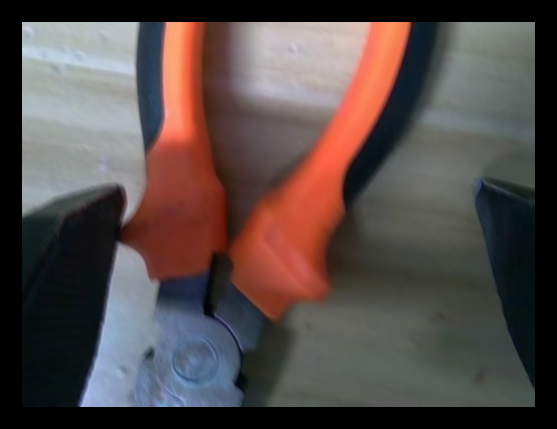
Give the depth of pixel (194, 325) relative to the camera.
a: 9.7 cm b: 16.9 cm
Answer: a: 9.7 cm
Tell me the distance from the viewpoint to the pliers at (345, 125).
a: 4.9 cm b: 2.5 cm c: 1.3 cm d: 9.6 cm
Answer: d: 9.6 cm
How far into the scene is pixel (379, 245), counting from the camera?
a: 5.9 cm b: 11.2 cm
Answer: b: 11.2 cm
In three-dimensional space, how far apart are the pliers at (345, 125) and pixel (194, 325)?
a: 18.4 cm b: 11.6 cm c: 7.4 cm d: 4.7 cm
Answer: d: 4.7 cm
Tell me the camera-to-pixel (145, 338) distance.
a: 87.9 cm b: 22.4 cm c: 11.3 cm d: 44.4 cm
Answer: c: 11.3 cm
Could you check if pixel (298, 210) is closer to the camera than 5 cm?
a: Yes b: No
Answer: b: No
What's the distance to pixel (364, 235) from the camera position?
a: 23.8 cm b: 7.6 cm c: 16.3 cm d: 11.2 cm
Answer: d: 11.2 cm
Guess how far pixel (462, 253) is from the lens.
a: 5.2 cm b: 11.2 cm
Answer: b: 11.2 cm
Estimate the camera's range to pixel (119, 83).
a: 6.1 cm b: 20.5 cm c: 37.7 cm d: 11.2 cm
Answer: d: 11.2 cm
